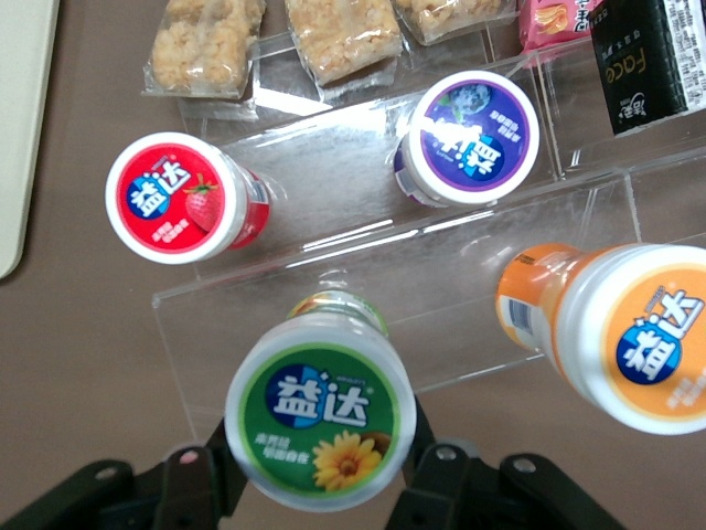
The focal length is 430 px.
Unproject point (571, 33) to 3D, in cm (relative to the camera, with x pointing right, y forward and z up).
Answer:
(14.1, 27.8, 15.3)

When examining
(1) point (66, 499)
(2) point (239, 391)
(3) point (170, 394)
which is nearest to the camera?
(1) point (66, 499)

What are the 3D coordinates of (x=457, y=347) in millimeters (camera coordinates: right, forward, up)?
(48, 204, -39)

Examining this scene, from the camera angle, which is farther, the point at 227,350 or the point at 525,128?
the point at 227,350

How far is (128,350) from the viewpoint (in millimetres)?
352

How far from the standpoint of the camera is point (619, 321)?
0.387 feet

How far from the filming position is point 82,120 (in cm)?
33.9

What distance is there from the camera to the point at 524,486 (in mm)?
92

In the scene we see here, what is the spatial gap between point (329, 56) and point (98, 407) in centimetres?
33.6

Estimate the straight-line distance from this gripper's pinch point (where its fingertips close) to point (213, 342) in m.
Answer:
0.078

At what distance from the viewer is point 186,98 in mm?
337

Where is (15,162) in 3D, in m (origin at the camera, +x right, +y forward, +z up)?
(-0.275, 0.338, 0.083)

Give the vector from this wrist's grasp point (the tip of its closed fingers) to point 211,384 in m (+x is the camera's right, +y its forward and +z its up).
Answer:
(-0.061, 0.050, -0.004)

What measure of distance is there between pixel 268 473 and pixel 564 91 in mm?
345

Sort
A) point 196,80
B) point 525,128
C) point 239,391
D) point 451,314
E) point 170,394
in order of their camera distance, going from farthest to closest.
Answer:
point 170,394 → point 196,80 → point 451,314 → point 525,128 → point 239,391

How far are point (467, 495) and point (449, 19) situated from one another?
0.290 meters

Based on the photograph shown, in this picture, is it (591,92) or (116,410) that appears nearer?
(591,92)

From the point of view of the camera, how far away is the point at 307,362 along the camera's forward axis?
114 millimetres

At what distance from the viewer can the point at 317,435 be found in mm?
116

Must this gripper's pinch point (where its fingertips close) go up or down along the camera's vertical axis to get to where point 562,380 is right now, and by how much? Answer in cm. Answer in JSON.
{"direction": "down", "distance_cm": 4.4}

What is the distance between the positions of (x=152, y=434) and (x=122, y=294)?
0.122m

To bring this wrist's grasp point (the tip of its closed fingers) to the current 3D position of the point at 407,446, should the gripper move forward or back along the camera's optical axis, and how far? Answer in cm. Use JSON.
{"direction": "back", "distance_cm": 4.0}

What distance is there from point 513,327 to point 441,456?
0.319 feet

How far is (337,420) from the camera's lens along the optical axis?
0.115m

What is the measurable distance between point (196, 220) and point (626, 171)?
0.196m

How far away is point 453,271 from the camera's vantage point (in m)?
0.200

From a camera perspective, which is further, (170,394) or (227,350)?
(170,394)
